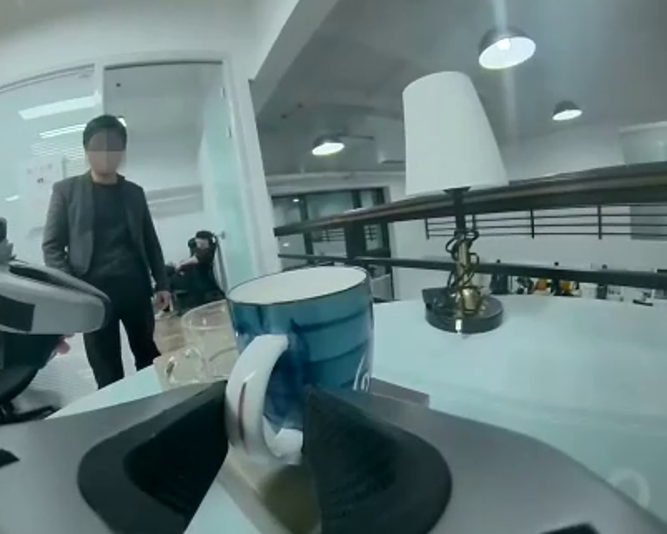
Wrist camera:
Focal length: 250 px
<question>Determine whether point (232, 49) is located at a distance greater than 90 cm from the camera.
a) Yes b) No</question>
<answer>a</answer>
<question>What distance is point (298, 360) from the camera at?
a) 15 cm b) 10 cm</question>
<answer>b</answer>
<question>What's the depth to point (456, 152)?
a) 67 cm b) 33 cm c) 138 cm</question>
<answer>b</answer>
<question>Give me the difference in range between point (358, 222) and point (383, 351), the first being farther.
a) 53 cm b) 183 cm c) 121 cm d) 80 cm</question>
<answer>d</answer>
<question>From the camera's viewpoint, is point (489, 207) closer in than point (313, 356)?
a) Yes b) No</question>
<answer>b</answer>
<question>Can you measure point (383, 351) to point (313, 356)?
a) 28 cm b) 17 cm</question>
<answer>a</answer>
